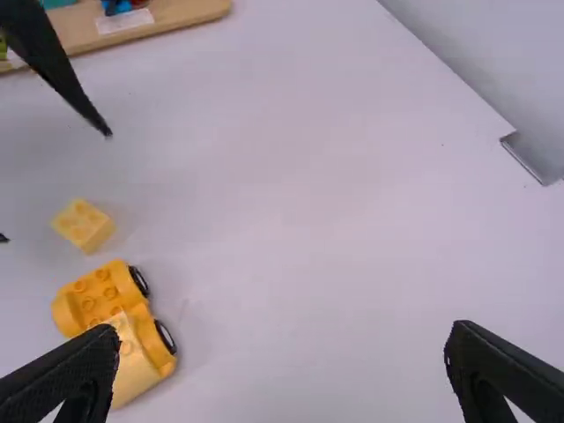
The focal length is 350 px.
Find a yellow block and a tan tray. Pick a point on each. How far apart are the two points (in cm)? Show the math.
Yellow block: at (81, 224), depth: about 27.3 cm
Tan tray: at (73, 21), depth: about 42.0 cm
Gap in the image plane: about 26.4 cm
Depth gap = 42.0 - 27.3 = 14.7 cm
Straight-line distance = sqrt(gap in the image plane^2 + depth gap^2) = sqrt(26.4^2 + 14.7^2) = 30.2 cm
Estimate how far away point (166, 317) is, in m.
0.263
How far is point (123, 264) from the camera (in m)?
0.253
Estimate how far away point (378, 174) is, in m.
0.331
